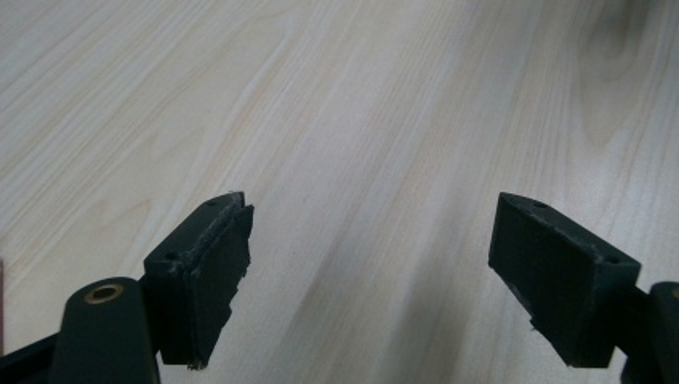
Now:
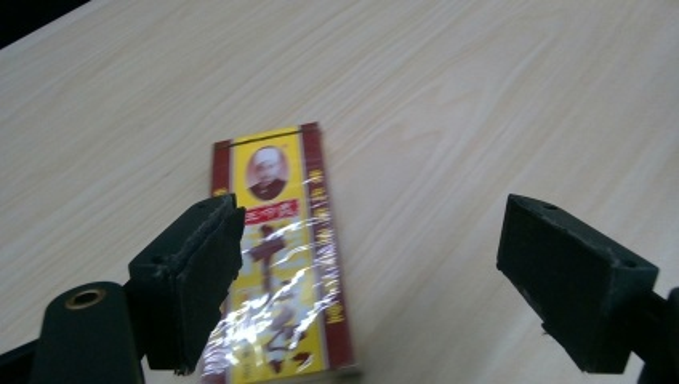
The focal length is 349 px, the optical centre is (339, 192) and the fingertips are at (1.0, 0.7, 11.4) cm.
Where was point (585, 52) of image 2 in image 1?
[324, 50]
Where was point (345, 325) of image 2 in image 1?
out of view
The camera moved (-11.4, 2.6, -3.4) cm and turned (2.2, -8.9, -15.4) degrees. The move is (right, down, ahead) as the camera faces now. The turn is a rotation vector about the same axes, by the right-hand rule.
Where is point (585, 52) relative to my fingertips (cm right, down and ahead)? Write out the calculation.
In image 1: (324, 50)
Lens distortion: small
With the camera's turn undone = (324, 50) rotated by (-2.2, 8.9, 15.4) degrees = (414, 72)
Disparity in x = 414 - 585 = -171 px
Pixels from centre = 414 - 339 = 75 px
Depth = (focal length * move right - pixels from centre * move ahead) / disparity = (349 * (-11.4) - 75 * (-3.4)) / (-171) = (-3978.6 - (-255)) / (-171) = -3723.6 / (-171) = 21.8 cm
Right of the camera ≈ 15.5 cm
Down from the camera ≈ -8.9 cm
From the fingertips = (right, down, depth) - fingertips = (15.5, -8.9, 21.8) - (1.0, 0.7, 11.4) = (14.5, -9.6, 10.4) cm
Would closing now pinch that exact spot? no
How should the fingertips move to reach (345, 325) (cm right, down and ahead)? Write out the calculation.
In image 1: out of view, so can't triangulate
Depth by eye ≈ 13.5 cm
Right of the camera = (x - centre x) * depth / focal length = (345 - 339) * 13.5 / 349 = 0.2 cm
Down from the camera = (y - centre y) * depth / focal length = (325 - 192) * 13.5 / 349 = 5.1 cm
From the fingertips = (right, down, depth) - fingertips = (0.2, 5.1, 13.5) - (1.0, 0.7, 11.4) = (-0.8, 4.4, 2.1) cm
Would closing now pinch that exact spot? no
